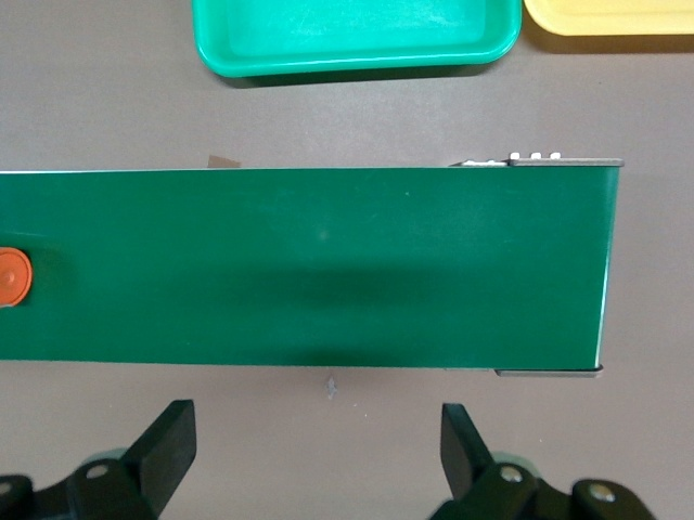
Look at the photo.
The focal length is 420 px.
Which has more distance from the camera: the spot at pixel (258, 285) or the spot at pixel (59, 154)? the spot at pixel (59, 154)
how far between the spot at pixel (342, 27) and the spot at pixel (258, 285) approx. 221 mm
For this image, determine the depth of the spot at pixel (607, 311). approx. 373 mm
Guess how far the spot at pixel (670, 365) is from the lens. approx. 378 mm
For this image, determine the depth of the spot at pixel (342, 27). approx. 343 mm
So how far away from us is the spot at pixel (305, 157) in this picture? approx. 365 mm
